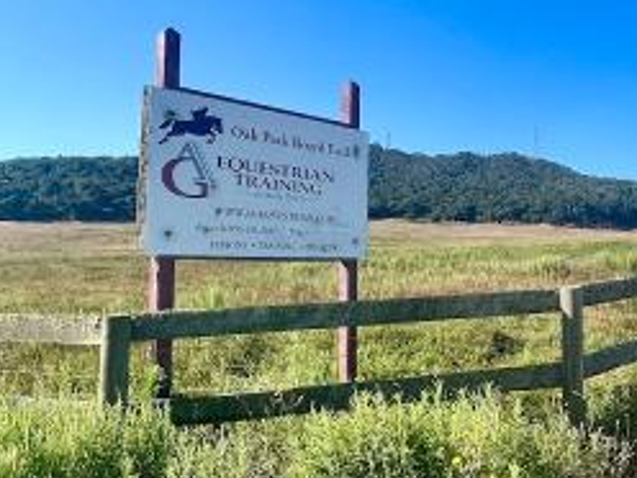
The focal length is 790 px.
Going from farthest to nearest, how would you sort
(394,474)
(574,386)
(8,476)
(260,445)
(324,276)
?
(324,276) → (574,386) → (260,445) → (394,474) → (8,476)

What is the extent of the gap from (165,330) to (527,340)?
9.48m

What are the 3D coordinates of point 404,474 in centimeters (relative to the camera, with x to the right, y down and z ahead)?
(41, 109, 367)

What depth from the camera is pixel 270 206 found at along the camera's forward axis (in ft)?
23.1

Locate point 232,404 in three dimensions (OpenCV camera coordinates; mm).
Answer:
(-466, 972, 4864)

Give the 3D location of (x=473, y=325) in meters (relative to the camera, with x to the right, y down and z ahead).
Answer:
(3.04, 1.69, 15.16)

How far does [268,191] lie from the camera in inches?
275

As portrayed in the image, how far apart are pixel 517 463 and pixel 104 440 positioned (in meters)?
1.85

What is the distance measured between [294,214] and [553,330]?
27.4ft

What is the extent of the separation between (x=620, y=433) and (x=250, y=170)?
3610mm

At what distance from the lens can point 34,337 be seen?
5.08 metres

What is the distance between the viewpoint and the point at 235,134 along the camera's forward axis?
6.69m

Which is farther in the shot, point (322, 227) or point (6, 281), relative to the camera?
point (6, 281)

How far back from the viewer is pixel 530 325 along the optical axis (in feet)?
49.4

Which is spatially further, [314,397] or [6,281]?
[6,281]

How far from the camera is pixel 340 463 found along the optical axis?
3.71 m

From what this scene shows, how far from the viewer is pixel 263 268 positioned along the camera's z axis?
34.0 m

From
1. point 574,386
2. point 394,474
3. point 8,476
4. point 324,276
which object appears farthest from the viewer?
point 324,276

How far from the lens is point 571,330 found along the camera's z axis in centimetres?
557

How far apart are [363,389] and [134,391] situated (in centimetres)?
142

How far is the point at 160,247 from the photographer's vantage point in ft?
20.6

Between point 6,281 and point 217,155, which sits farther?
point 6,281

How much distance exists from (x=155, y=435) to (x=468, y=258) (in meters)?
40.5
